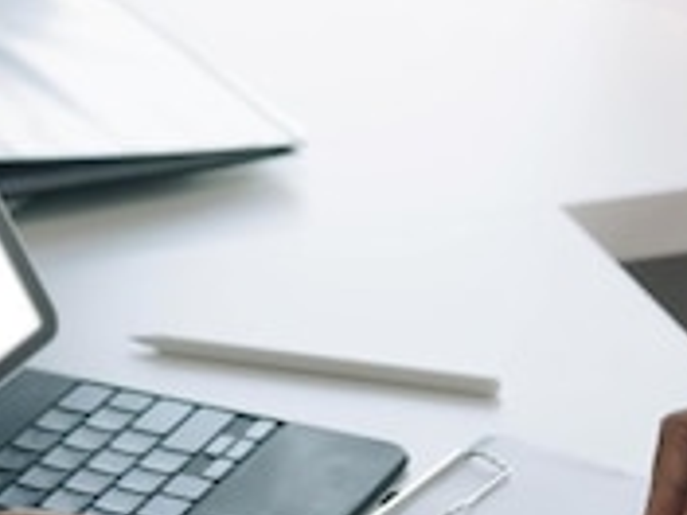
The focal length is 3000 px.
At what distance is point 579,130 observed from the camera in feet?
5.86

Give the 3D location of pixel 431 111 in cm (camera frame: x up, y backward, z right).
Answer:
(9, -182, 5)

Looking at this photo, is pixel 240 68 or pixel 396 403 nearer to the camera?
pixel 396 403

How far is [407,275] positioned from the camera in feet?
5.25

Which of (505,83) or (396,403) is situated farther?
(505,83)

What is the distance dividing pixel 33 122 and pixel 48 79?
2.9 inches

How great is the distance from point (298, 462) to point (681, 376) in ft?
0.70

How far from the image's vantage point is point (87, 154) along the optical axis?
1.70m

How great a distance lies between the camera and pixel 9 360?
4.78 feet

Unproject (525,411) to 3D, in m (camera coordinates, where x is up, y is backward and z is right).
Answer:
(-0.08, -1.47, 0.09)

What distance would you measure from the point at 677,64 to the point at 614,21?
0.08 metres

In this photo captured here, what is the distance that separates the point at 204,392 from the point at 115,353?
6cm

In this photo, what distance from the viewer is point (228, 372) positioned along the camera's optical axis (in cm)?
151

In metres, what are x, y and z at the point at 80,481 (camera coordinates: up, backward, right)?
(-0.10, -1.39, -0.12)

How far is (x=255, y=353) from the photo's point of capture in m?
1.51

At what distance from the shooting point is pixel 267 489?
1376 mm

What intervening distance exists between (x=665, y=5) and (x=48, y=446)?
2.31 feet

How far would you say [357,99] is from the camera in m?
1.84

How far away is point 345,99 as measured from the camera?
1.84 meters

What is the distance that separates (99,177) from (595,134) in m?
0.30
